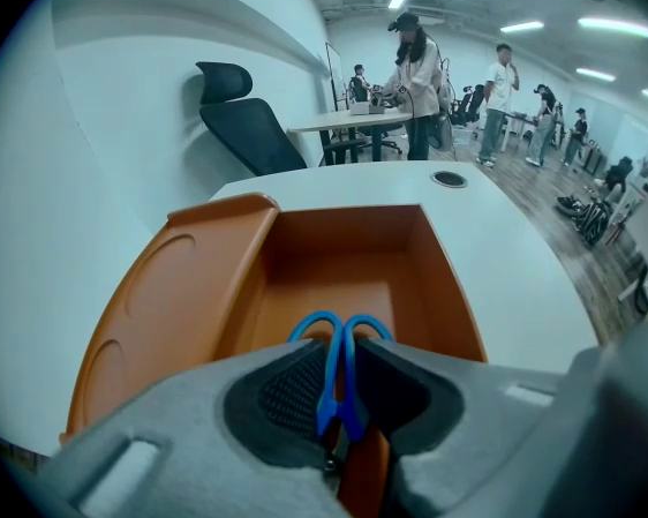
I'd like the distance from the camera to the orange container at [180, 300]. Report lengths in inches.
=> 3.7 inches
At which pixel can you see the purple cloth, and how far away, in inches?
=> I'd need a view that shows the purple cloth, and this one doesn't.
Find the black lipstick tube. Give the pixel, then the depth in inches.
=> I can't see the black lipstick tube here.
